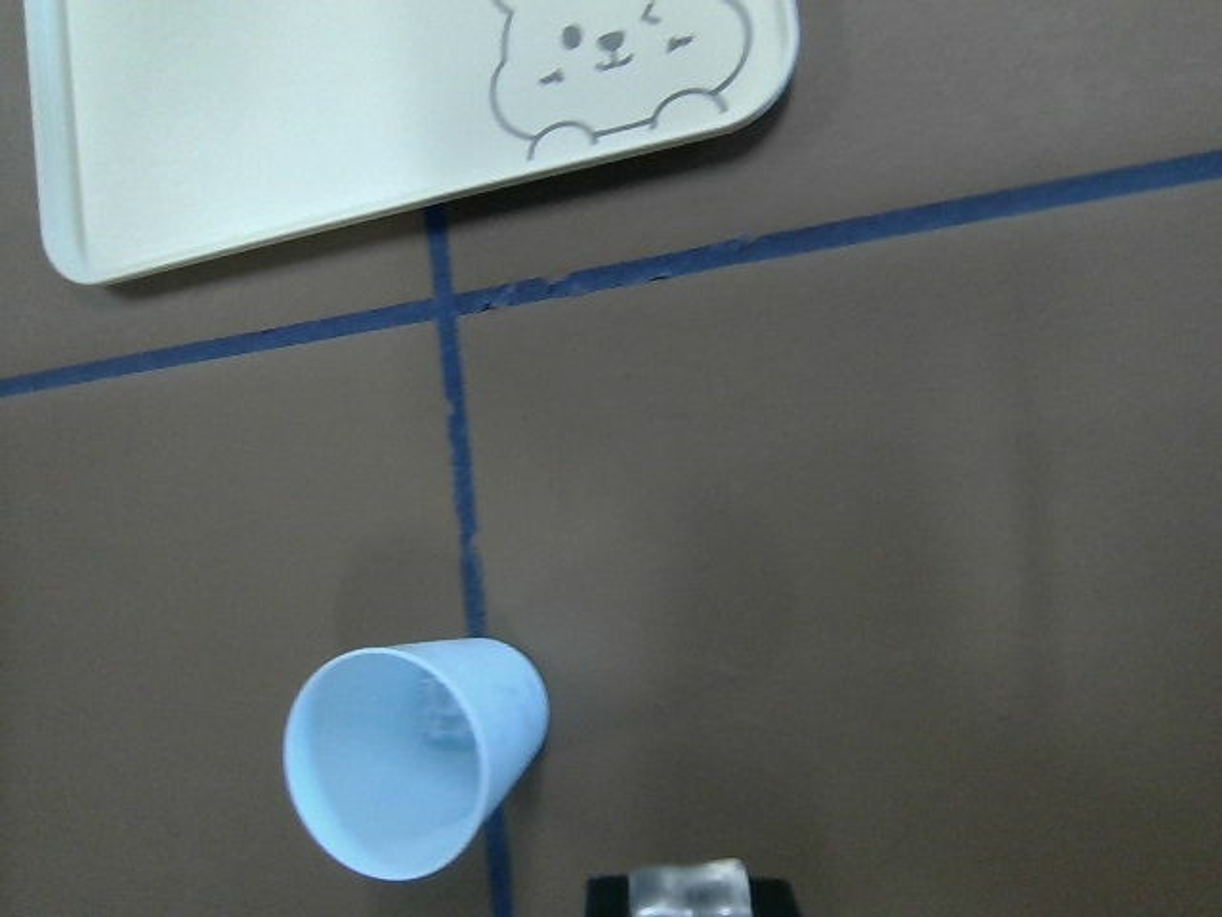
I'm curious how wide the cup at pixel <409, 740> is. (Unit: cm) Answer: 7.7
